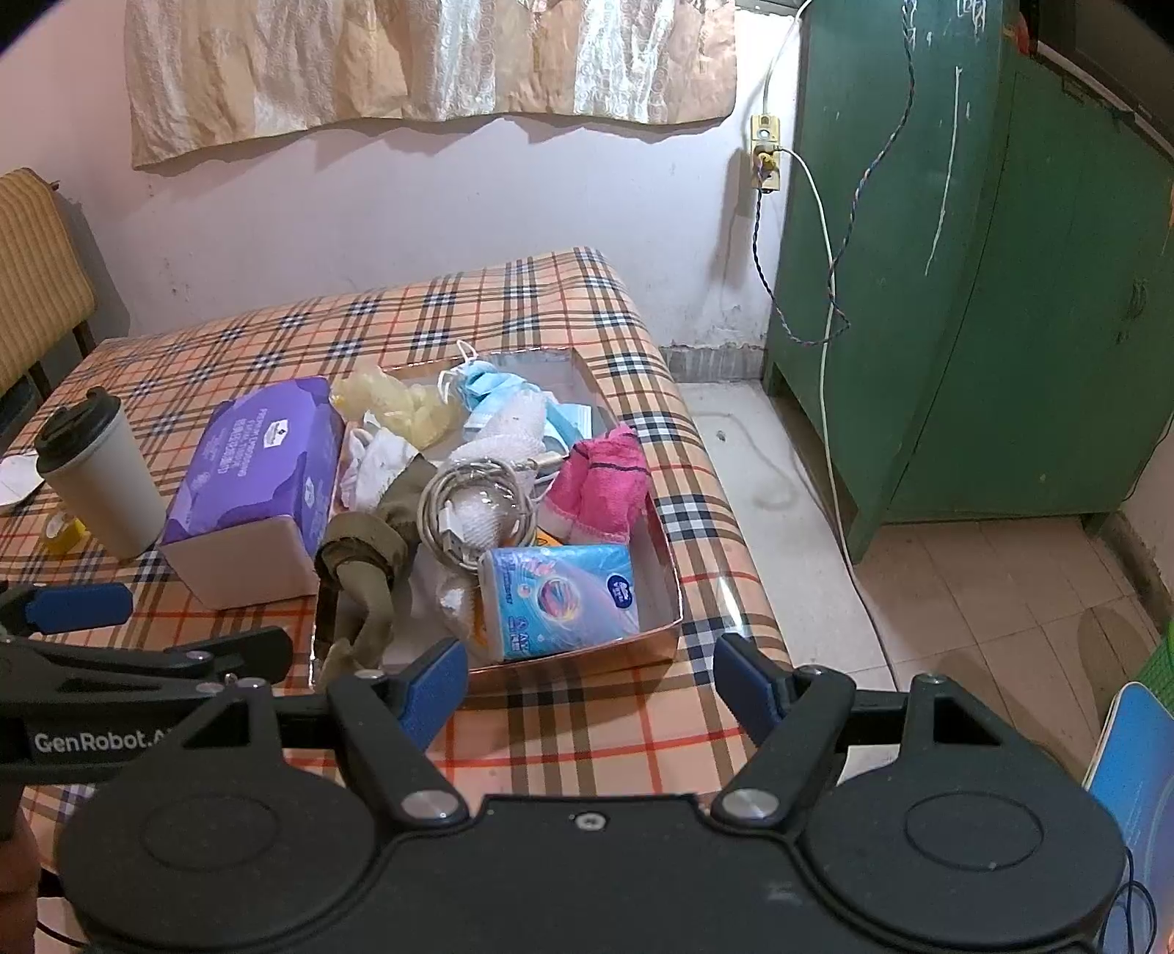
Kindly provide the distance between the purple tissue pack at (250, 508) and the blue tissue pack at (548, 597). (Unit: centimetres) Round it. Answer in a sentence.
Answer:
The direct distance between the purple tissue pack at (250, 508) and the blue tissue pack at (548, 597) works out to 17 centimetres.
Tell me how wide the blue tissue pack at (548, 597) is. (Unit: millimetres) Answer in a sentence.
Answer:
In reality, the blue tissue pack at (548, 597) is 49 millimetres wide.
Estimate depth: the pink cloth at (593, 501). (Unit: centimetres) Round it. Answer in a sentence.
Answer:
The pink cloth at (593, 501) sits 30 centimetres from the camera.
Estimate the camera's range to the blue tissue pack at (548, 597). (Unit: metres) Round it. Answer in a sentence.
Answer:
The blue tissue pack at (548, 597) has a depth from the camera of 0.25 metres.
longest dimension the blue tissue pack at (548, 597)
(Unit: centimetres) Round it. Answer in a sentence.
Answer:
Tip to tip, the blue tissue pack at (548, 597) measures about 7 centimetres.
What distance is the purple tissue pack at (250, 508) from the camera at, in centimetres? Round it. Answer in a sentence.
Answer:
The distance between the lens and the purple tissue pack at (250, 508) is 26 centimetres.
